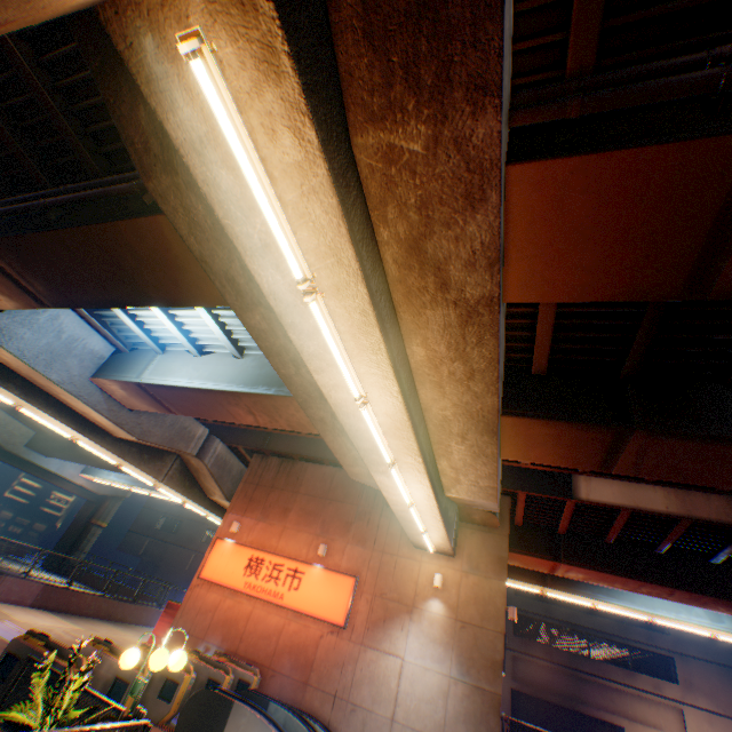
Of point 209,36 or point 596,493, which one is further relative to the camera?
point 596,493

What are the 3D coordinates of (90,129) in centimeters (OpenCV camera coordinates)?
(-538, -462, 716)

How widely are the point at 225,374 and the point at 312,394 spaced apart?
481 centimetres

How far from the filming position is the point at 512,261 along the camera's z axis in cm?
514

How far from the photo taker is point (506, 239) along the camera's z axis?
193 inches

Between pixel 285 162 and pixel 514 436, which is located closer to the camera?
pixel 285 162

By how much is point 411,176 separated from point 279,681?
1574 centimetres

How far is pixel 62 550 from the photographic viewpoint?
112ft

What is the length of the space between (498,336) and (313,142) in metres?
3.43

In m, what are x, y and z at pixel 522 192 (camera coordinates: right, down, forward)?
(1.88, -2.08, 4.40)

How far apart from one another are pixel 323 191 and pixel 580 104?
9.95 ft

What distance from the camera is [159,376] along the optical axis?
12336mm

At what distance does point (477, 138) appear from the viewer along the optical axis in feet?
11.0

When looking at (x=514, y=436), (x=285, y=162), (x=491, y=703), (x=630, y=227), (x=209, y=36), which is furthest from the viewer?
(x=491, y=703)

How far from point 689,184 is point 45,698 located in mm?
10289

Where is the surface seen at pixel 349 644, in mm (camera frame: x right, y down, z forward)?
(-571, 9589, 12602)

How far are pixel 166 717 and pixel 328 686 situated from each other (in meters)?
5.07

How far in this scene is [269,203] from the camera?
3729 mm

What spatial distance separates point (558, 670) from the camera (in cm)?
2898

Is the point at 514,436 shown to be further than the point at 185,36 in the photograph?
Yes

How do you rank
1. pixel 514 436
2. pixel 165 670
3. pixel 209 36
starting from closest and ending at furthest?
pixel 209 36 < pixel 514 436 < pixel 165 670

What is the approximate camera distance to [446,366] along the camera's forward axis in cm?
601

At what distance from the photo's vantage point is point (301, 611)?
1346cm
